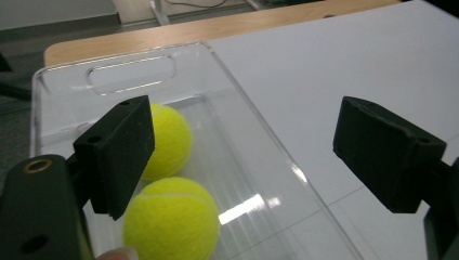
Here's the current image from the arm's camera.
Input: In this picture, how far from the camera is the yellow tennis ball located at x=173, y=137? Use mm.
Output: About 197 millimetres.
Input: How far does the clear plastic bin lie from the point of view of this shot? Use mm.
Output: About 215 millimetres.
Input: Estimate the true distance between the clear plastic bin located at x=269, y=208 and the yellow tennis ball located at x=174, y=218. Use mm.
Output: About 101 millimetres.
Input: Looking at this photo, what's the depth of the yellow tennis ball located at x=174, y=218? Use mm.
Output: About 145 millimetres.
